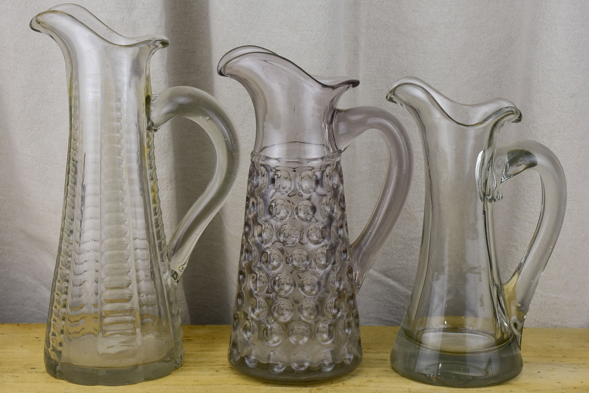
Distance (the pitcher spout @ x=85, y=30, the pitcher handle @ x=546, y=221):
38.5 cm
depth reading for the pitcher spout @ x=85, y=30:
68.1 cm
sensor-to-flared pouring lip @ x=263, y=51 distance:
67.7 cm
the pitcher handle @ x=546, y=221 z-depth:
71.4 cm
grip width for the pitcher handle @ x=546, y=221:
5.7 cm
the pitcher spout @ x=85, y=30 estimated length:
10.4 cm
